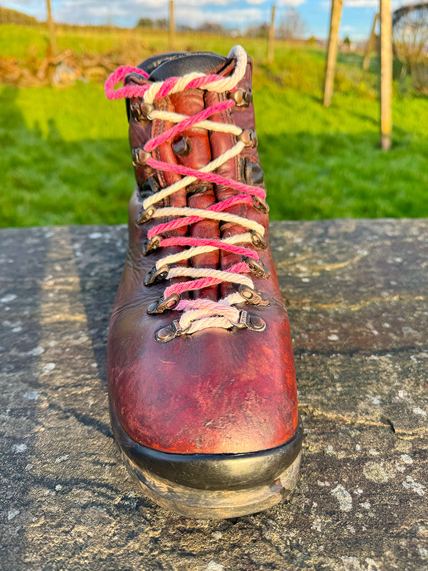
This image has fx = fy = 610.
Which is closer to where the photo was taken from, the hiking boot at (201, 299) or the rubber outsole at (211, 477)? -> rubber outsole
How far is the hiking boot at (201, 299) to the rubber outsole at (211, 477)? In cm, please. Number only. -> 11.6
Is the leather upper at (204, 362) nearer the camera than the boot tongue at (186, 65), or is it the reverse? -> leather upper
